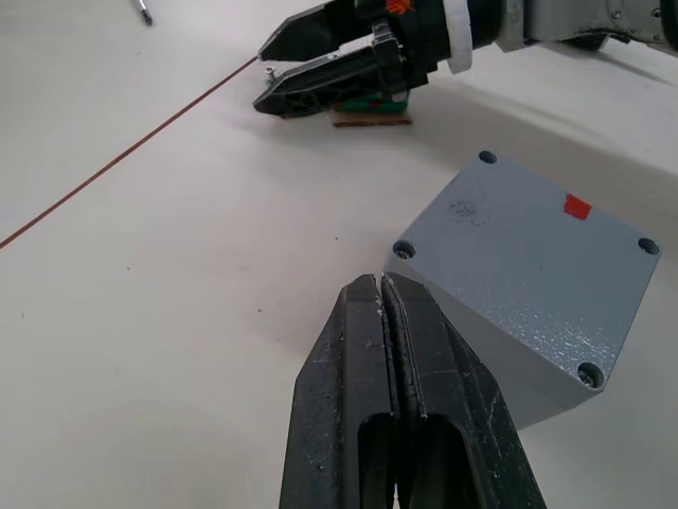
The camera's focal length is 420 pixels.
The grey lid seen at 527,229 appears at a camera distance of 15.2 centimetres.
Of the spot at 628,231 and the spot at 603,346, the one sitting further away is the spot at 628,231.
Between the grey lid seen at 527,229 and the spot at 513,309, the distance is 3.5 centimetres.
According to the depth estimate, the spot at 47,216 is 21.3 centimetres from the camera.
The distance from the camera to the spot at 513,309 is 13.2 centimetres.
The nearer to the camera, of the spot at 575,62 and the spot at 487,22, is the spot at 487,22.
